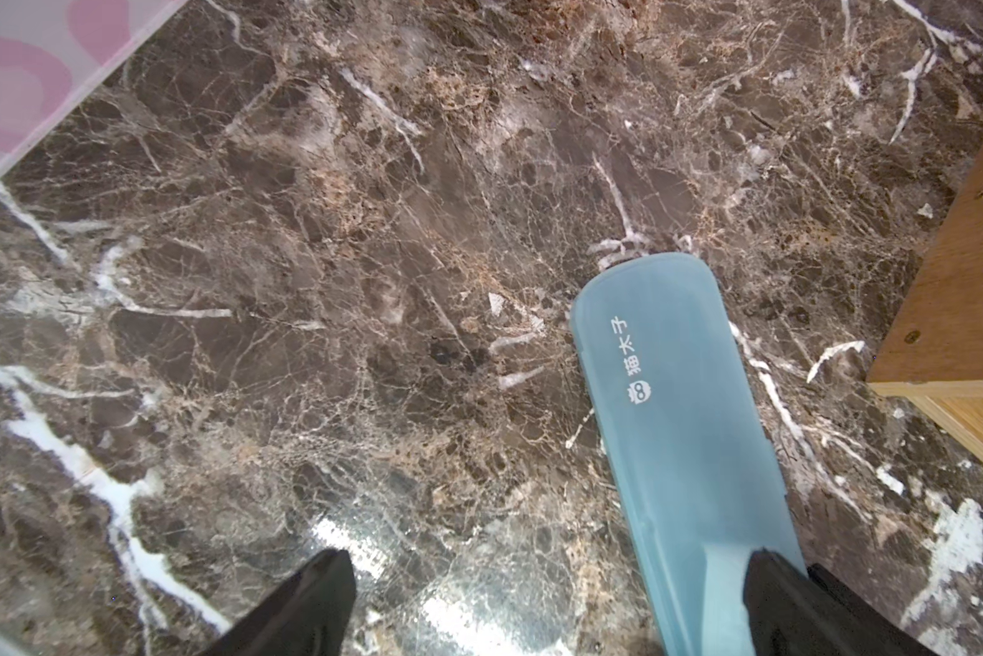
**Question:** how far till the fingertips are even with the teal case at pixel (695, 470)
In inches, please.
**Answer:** 3.4 inches

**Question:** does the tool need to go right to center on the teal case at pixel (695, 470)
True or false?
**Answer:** true

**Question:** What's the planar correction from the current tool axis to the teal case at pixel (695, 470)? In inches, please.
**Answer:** right by 2.7 inches / down by 2.1 inches

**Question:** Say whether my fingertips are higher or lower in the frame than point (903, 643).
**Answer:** higher

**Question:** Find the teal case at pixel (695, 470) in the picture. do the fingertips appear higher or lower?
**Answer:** lower

